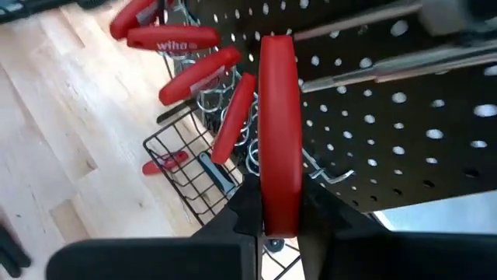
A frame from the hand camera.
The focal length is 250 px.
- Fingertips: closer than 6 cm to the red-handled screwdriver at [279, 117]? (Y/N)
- Y
